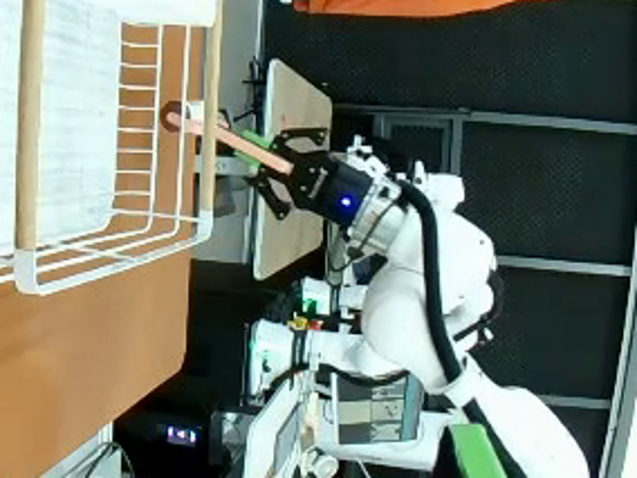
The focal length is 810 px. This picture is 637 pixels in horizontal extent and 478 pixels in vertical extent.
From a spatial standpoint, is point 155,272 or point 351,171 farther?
point 155,272

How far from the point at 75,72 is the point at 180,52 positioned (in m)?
0.355

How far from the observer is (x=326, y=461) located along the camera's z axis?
327.6 centimetres

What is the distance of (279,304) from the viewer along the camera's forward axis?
7.962ft

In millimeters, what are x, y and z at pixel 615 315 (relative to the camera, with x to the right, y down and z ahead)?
(1394, 354, 3627)

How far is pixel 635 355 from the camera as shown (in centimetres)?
352.1

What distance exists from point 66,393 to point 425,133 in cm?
298.0

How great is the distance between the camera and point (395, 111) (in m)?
3.675

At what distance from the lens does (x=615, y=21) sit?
11.348 ft

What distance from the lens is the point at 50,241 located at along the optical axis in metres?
0.790

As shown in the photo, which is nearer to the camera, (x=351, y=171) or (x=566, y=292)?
(x=351, y=171)

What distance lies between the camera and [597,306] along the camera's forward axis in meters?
3.635

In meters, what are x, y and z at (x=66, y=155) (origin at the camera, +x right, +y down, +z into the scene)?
(-0.259, -0.086, 0.809)

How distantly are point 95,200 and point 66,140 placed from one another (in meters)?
0.105

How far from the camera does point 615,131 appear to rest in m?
3.517

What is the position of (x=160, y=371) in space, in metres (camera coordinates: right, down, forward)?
(-0.232, 0.198, 1.181)

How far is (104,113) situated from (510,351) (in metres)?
3.131

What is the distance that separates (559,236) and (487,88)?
743 millimetres

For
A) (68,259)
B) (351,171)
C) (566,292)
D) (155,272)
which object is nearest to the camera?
(68,259)

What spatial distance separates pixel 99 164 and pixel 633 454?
3269 mm

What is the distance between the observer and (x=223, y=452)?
2425 millimetres

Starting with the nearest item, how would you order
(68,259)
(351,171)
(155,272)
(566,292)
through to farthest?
(68,259), (351,171), (155,272), (566,292)
